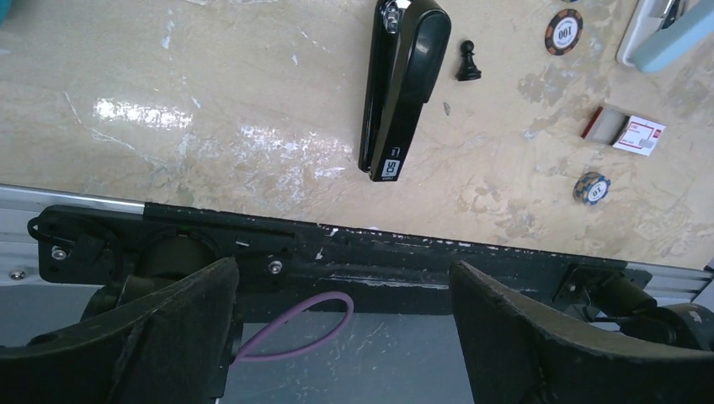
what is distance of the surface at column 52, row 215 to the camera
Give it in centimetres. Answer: 27.5 centimetres.
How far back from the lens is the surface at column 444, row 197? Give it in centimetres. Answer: 39.5 centimetres.
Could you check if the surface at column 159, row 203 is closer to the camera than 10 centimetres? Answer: Nope.
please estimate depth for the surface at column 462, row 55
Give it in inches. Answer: 12.5 inches.
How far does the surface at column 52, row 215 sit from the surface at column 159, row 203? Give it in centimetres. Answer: 7.3 centimetres.
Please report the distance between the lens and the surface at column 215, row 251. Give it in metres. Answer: 0.323 metres.
